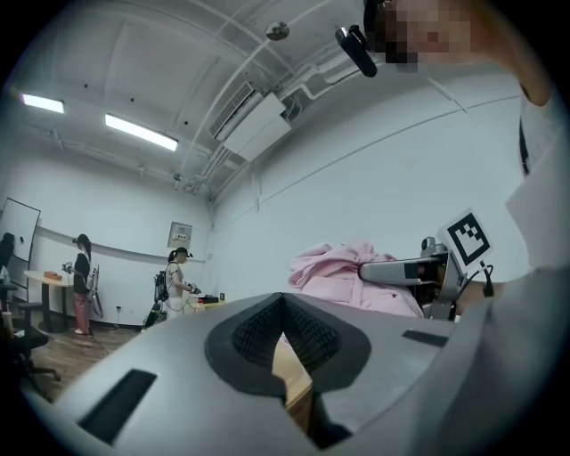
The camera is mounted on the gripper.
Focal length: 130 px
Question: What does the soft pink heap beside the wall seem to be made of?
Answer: It seems to be made of fabric.

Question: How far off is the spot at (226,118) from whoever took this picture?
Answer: approximately 1.34 m

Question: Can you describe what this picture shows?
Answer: A wide-angle view past a grey and black gripper shows a white-walled room with a pile of pink fabric, a black-and-white square marker, a person close to the camera and people standing in the background.

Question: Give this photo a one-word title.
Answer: Workshop

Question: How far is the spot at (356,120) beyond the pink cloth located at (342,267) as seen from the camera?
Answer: approximately 1.00 m

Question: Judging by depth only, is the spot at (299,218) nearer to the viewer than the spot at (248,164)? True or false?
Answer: true

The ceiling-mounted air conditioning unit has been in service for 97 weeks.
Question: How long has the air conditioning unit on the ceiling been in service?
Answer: 97 weeks

